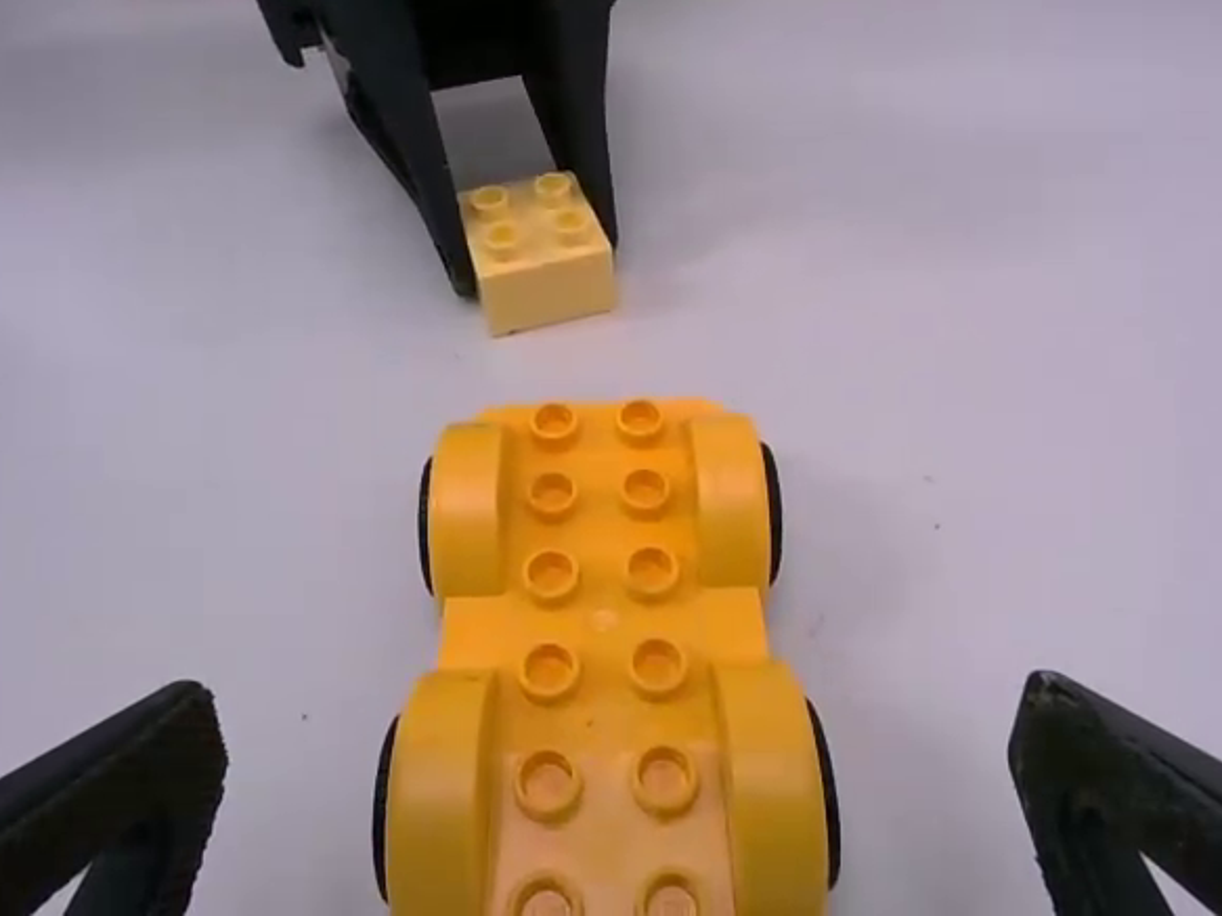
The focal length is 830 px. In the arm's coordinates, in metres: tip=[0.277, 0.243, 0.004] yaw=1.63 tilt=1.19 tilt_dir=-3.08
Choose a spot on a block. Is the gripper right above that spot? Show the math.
Block: at (543, 256)
Spot straight below the gripper: (617, 788)
Offset right in the image ≈ -0.016 m
Offset up in the image ≈ 0.119 m
Image right, in the arm's axes = (cos(yaw), sin(yaw)) = (cos(1.63), sin(1.63)) = (-0.059, 0.998)
Image up, in the arm's axes = (-sin(yaw), cos(yaw)) = (-0.998, -0.059)
Move = offset right × image right + offset up × image up = -0.016 × (-0.059, 0.998) + 0.119 × (-0.998, -0.059) = (-0.118, -0.023) m
Goal = tip + move = (0.277, 0.243) + (-0.118, -0.023) = (0.159, 0.220) m
Length of the move = √((-0.118)² + (-0.023)²) = 0.120 m
Lined up (within 0.02 m)? 0.120 ≥ 0.02, so no
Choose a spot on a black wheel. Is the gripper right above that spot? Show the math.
Black wheel: at (837, 833)
Spot straight below the gripper: (617, 788)
Offset right in the image ≈ 0.029 m
Offset up in the image ≈ -0.006 m
Image right, in the arm's axes = (cos(yaw), sin(yaw)) = (cos(1.63), sin(1.63)) = (-0.059, 0.998)
Image up, in the arm's axes = (-sin(yaw), cos(yaw)) = (-0.998, -0.059)
Move = offset right × image right + offset up × image up = 0.029 × (-0.059, 0.998) + (-0.006) × (-0.998, -0.059) = (0.004, 0.029) m
Goal = tip + move = (0.277, 0.243) + (0.004, 0.029) = (0.281, 0.272) m
Length of the move = √(0.004² + 0.029²) = 0.029 m
Lined up (within 0.02 m)? 0.029 ≥ 0.02, so no
